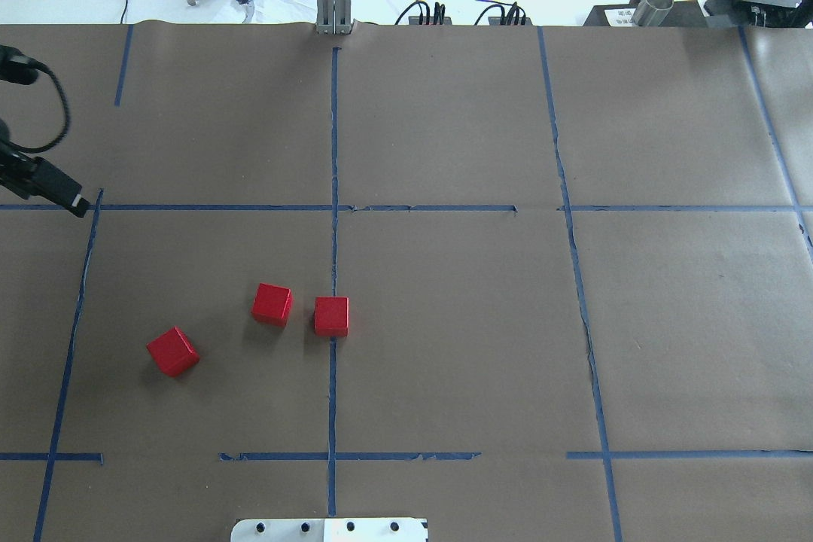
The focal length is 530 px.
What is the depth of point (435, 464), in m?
0.76
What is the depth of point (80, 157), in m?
0.93
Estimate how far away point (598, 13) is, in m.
1.11
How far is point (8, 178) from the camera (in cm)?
56.5
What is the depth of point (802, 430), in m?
0.78
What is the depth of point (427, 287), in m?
0.85
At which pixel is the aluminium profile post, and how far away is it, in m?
(333, 17), 0.992 m
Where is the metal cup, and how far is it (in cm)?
(648, 13), 107.1 cm
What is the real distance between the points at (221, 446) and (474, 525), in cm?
37.2
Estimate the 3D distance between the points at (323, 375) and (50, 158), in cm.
61.9
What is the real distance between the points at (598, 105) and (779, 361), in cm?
51.8
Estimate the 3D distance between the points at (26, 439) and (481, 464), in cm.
65.6
